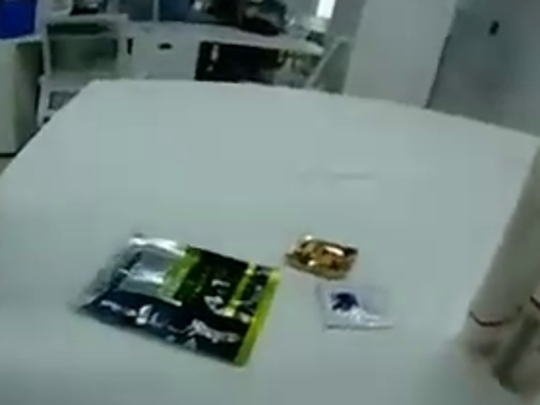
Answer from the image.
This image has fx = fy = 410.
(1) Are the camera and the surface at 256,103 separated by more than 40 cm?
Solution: Yes.
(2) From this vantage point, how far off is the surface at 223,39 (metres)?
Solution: Approximately 2.376 m.
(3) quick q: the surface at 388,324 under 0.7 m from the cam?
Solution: Yes.
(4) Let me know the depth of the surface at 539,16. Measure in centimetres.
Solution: Approximately 247.5 cm.
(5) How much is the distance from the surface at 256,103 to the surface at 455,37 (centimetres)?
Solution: Approximately 328.2 cm.
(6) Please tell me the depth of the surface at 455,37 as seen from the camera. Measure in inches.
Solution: Approximately 133.8 in.
